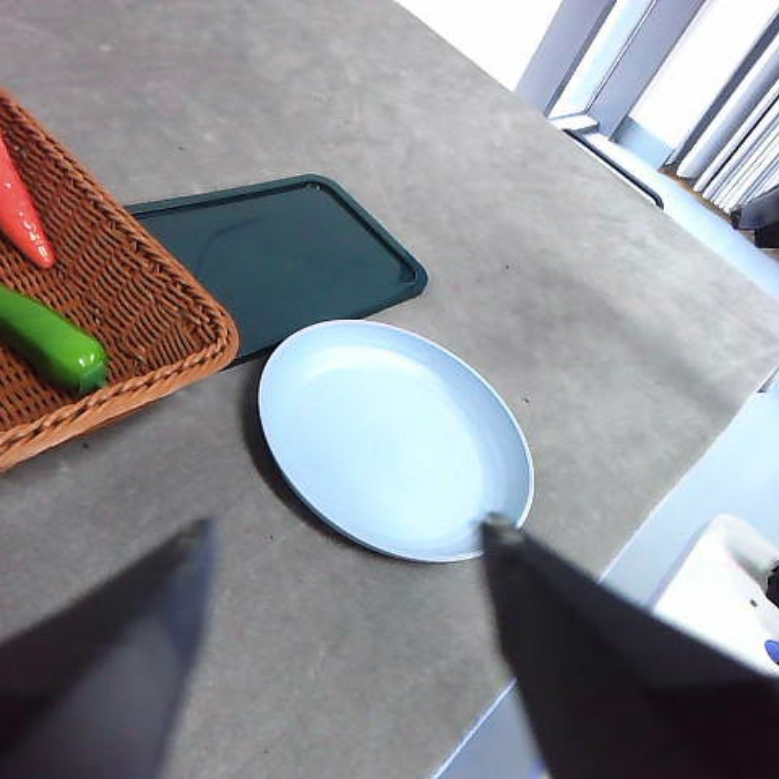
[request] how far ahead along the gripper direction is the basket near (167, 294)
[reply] The basket near (167, 294) is 33.1 cm ahead.
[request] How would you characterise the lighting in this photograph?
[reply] Bright, with overexposed areas
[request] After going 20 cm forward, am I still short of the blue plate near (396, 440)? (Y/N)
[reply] Y
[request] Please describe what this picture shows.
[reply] The picture shows a gripper above a grey surface holding a pale blue plate, a dark green tray, and a brown woven basket containing a red and a green pepper-like item.
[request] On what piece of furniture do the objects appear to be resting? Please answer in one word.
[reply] Table
